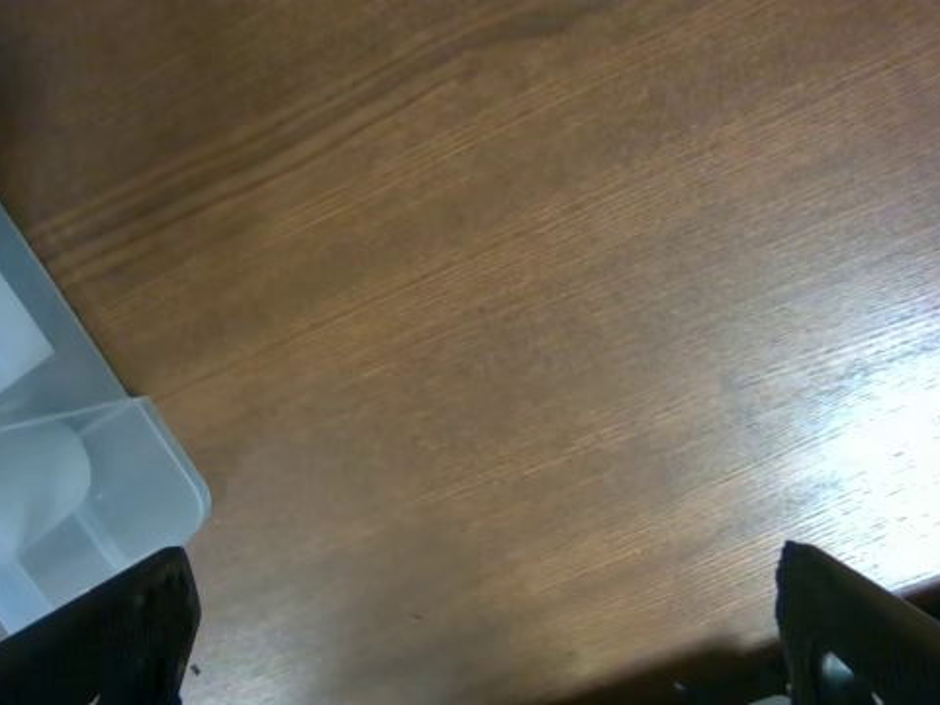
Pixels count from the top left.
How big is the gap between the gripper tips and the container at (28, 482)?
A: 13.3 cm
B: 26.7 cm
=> B
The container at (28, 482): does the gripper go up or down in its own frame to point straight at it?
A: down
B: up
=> A
